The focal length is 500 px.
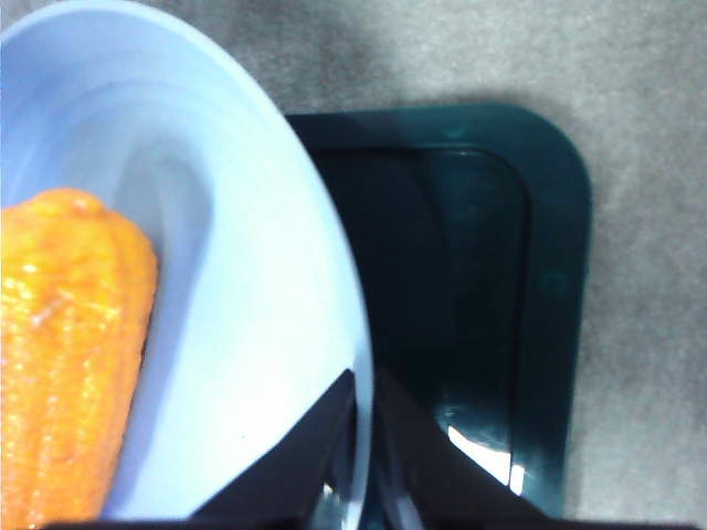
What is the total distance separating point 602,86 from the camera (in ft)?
0.374

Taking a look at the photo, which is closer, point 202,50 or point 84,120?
point 202,50

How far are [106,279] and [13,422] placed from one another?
0.050 metres

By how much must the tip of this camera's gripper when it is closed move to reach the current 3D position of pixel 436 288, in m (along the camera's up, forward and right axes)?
(0.023, 0.007, 0.019)

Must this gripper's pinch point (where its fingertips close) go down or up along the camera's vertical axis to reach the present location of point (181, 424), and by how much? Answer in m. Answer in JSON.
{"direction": "down", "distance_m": 0.025}

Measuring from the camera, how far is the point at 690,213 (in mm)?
108

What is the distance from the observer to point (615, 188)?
0.375ft

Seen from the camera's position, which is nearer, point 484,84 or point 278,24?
point 484,84

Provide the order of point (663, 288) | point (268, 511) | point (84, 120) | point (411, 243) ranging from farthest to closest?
1. point (84, 120)
2. point (411, 243)
3. point (663, 288)
4. point (268, 511)

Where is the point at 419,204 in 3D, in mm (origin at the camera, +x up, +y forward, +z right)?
(15, 131, 15)

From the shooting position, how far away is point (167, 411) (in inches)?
6.75

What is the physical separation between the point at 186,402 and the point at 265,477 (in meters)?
0.105

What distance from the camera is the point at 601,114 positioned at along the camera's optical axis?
0.115 meters

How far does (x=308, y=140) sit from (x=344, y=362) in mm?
63

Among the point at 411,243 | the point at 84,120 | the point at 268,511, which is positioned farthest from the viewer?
the point at 84,120

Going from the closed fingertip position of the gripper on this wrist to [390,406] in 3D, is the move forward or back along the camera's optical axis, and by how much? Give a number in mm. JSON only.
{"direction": "back", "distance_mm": 25}

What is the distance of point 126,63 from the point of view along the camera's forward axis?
14.9cm

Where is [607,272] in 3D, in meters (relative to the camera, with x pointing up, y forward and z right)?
(-0.002, 0.116, 0.057)

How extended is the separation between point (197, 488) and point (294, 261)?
0.090 m

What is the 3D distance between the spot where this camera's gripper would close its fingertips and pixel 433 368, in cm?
2.0

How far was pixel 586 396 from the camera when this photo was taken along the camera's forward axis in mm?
120

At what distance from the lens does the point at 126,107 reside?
161 millimetres

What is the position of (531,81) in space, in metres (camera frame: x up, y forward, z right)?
(0.044, 0.120, 0.041)

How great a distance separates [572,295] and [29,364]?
13.9 cm

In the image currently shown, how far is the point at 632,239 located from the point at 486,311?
37mm

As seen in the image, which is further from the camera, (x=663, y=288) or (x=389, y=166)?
(x=389, y=166)

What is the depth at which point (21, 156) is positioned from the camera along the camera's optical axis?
181 millimetres
